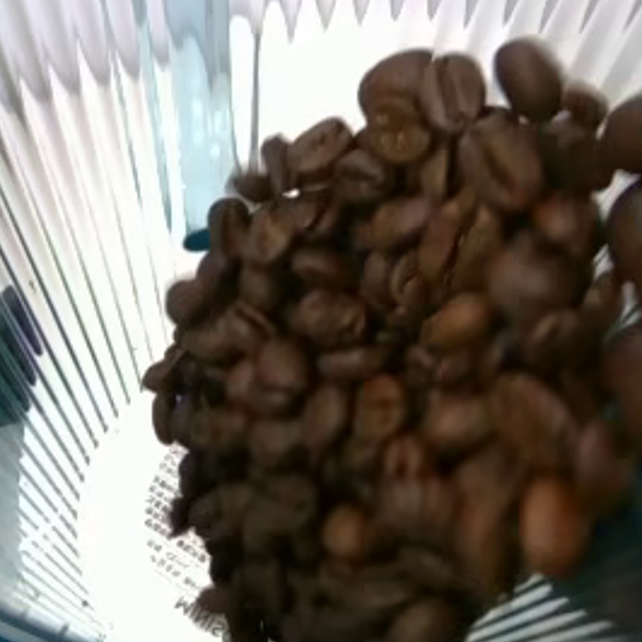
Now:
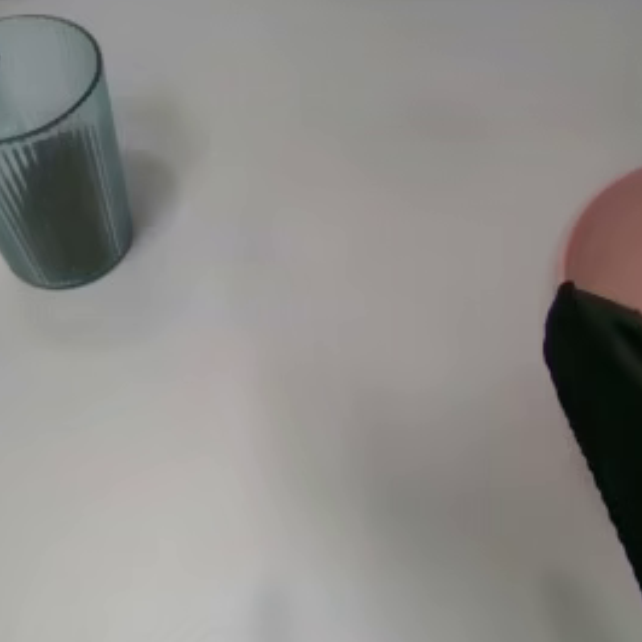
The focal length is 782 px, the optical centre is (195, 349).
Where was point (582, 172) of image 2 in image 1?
out of view
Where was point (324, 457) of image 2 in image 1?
out of view
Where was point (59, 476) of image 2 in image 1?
out of view
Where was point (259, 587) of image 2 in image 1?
out of view
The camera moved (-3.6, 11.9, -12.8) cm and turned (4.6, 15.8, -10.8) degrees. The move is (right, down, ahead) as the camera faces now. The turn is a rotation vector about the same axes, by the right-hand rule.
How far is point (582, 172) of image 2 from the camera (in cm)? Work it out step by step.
Same point in image 1: out of view, so can't triangulate
Depth ≈ 40.8 cm
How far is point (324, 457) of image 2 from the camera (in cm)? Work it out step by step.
Same point in image 1: out of view, so can't triangulate
Depth ≈ 34.2 cm
